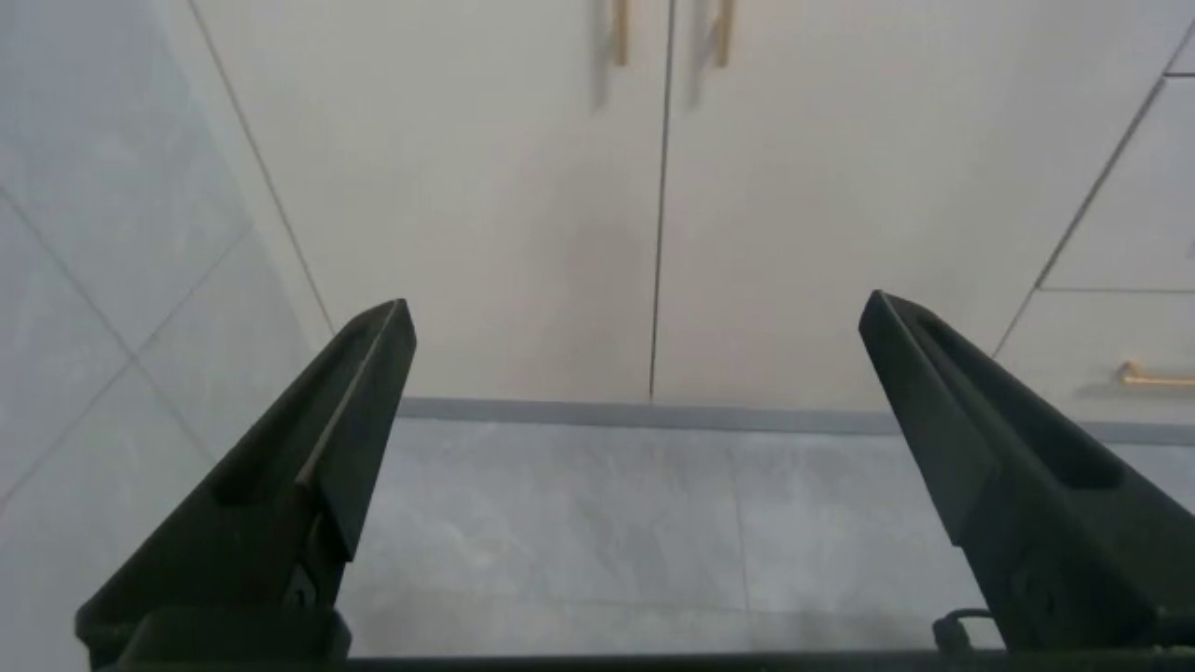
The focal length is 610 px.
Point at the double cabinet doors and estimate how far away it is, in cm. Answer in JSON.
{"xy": [652, 187], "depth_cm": 58.6}
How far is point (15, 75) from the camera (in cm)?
39.4
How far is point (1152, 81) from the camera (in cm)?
49.8
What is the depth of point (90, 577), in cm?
45.9
